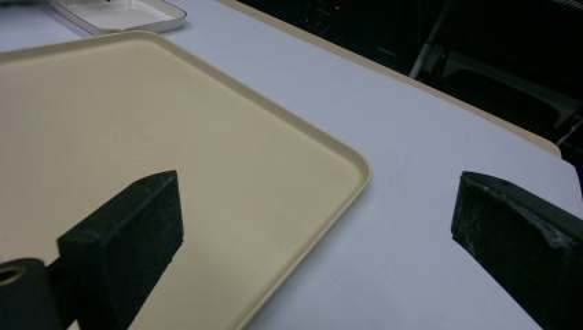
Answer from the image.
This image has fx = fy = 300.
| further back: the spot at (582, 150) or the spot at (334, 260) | The spot at (582, 150). |
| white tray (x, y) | (117, 14) |
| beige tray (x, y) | (138, 124) |
